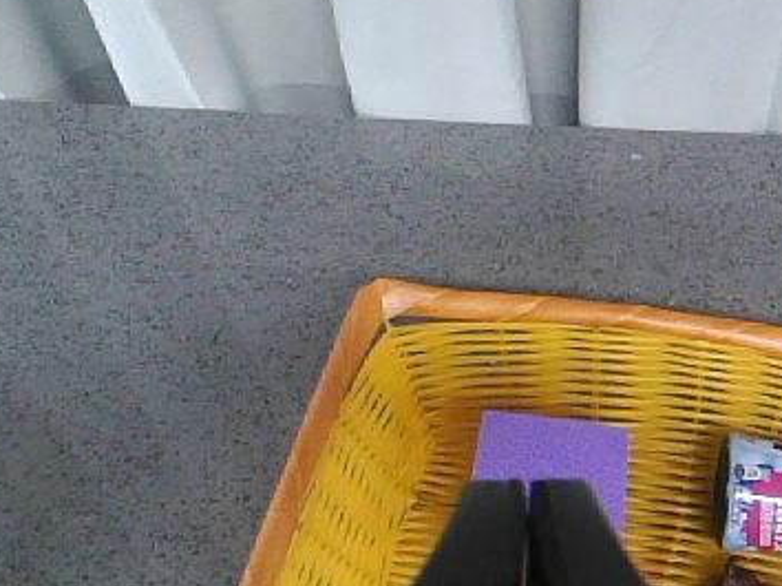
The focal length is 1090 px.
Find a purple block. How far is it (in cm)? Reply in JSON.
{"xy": [524, 447], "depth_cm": 42.7}
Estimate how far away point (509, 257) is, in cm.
56.2
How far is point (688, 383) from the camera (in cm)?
47.3
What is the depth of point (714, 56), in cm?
55.6
